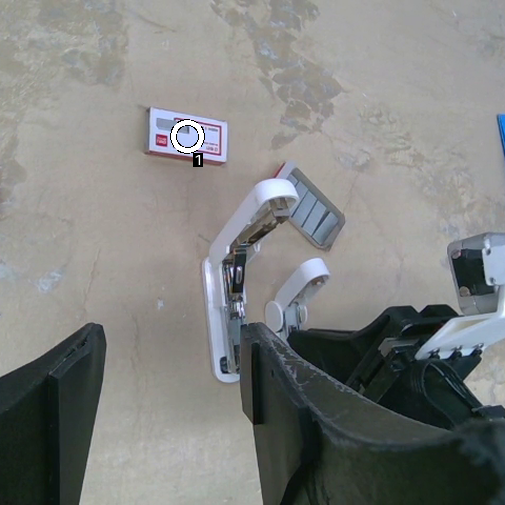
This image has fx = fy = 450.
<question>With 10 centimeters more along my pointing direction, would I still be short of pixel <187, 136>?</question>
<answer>Yes.</answer>
